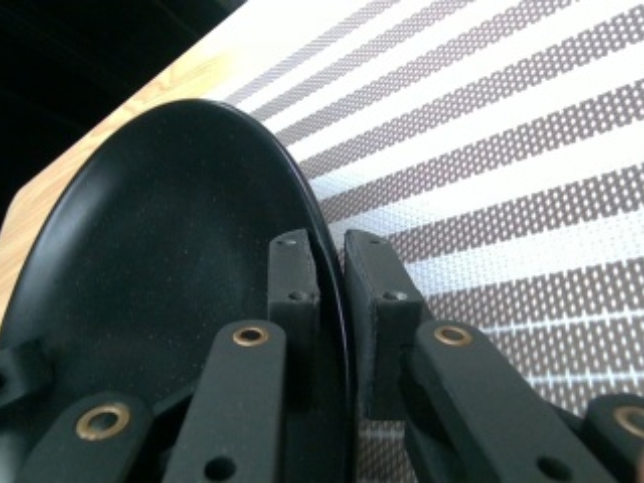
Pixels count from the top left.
Query: Camera-to-plate located at (157, 272) range?
Result: 0.188 meters
Query: Camera-to-spot at pixel (347, 298) range?
Result: 0.092 meters
Query: Camera-to-spot at pixel (479, 27) range?
Result: 0.153 meters
Query: Camera-to-spot at pixel (518, 310) range?
Result: 0.116 meters
Query: Camera-to-spot at pixel (83, 27) range?
Result: 1.122 meters
Query: Camera-to-spot at pixel (41, 143) range?
Result: 1.143 meters
Query: The spot at pixel (379, 47) — depth?
Result: 0.182 meters
Query: Say the depth of the spot at pixel (306, 109).
Result: 0.198 meters
